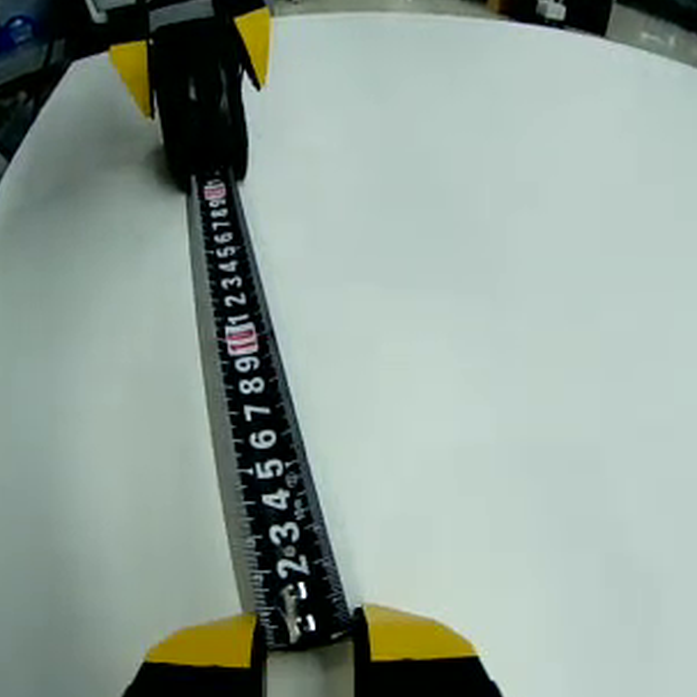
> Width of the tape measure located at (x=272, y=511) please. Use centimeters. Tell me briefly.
The span of the tape measure located at (x=272, y=511) from edge to edge is 2.5 centimeters.
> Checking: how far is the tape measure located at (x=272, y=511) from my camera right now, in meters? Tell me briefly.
Along the camera's viewing axis, the tape measure located at (x=272, y=511) is 0.132 meters out.
